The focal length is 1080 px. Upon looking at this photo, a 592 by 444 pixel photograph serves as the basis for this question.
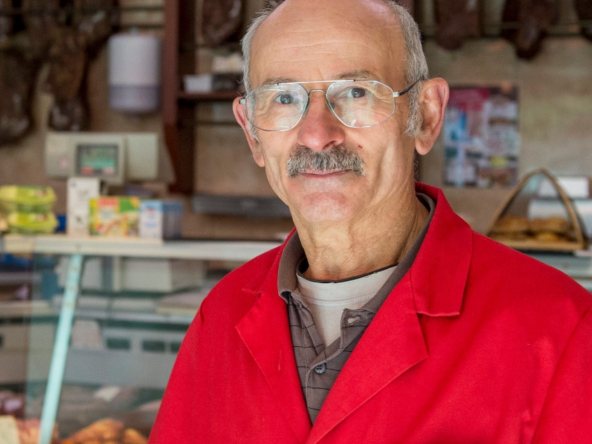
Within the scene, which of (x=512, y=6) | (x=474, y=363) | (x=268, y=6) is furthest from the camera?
(x=512, y=6)

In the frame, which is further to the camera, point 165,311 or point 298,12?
point 165,311

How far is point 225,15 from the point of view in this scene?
5.87m

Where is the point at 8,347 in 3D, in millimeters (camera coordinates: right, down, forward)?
(-867, 379, 3202)

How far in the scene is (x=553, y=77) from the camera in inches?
228

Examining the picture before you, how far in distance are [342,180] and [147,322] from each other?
1.88 metres

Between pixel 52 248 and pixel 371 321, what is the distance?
203 centimetres

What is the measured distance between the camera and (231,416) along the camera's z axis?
1.38 metres

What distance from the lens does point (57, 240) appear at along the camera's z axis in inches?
126

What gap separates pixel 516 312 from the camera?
1257 mm

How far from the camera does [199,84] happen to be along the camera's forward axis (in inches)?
232

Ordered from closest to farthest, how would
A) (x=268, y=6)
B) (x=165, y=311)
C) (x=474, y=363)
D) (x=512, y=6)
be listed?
(x=474, y=363)
(x=268, y=6)
(x=165, y=311)
(x=512, y=6)

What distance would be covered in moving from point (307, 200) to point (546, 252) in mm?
1945

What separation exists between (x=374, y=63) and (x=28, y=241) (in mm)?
2078

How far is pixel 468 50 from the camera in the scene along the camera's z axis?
5.85m

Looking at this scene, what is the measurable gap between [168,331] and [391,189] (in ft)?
6.04

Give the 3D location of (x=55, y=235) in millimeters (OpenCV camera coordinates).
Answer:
(-740, 44, 3271)

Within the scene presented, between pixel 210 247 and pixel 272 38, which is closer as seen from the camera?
pixel 272 38

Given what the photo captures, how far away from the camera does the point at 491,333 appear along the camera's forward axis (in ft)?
4.10

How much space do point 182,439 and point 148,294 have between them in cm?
167

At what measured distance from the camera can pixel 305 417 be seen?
130 cm

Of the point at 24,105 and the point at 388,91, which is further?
the point at 24,105

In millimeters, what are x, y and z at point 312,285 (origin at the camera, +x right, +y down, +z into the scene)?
(22, 86, 1472)
